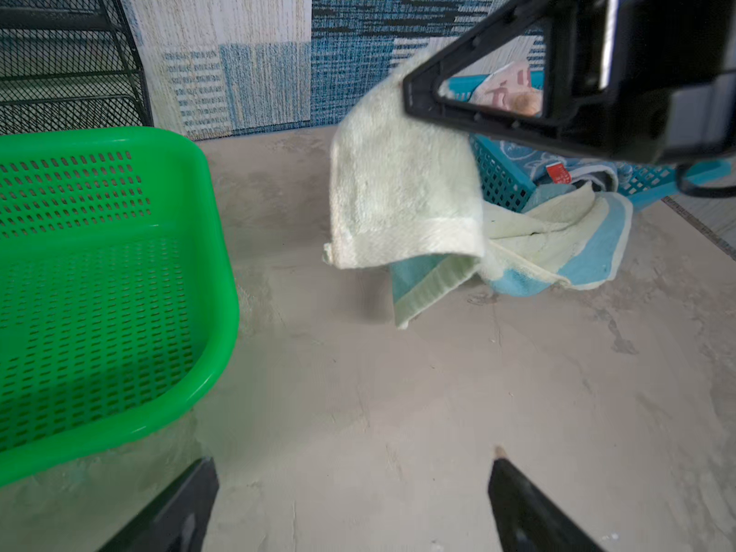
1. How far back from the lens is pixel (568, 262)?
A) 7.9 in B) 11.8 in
B
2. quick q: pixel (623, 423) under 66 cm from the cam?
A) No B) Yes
B
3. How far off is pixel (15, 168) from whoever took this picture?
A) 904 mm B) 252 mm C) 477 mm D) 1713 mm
B
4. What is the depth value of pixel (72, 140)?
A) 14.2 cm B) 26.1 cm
B
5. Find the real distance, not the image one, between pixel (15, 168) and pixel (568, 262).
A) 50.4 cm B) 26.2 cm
A
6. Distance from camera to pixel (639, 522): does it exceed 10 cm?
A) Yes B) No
A
